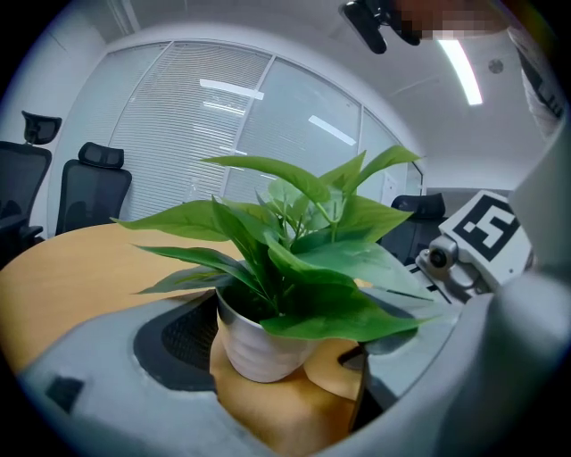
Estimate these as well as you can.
**What distance separates point (320, 129) from the camera?**
104.9 centimetres

**Which lies at the greater depth: point (306, 143) or point (350, 147)?**
point (350, 147)

**Point (211, 126) and point (247, 106): distance?**
32.1 centimetres

**What's the distance between point (306, 143) and point (320, 129)?**
22.7 centimetres

**Along the viewing direction, how far away is point (211, 126)?**
75.9 centimetres

**Is point (252, 119) located more distant from the camera compared to point (368, 112)? Write 1 for yes and 0 for no.**
0

**Guess how far point (247, 106) is from the lens.**
81.7 centimetres

**How far is point (252, 119) to point (368, 112)?**
150.6 centimetres

